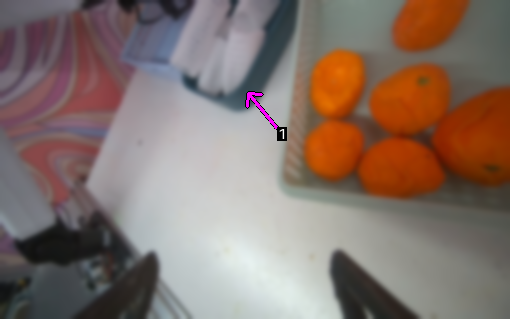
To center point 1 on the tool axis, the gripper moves 0.2 cm to the right and 4.6 cm up.
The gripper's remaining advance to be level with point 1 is 25.0 cm.
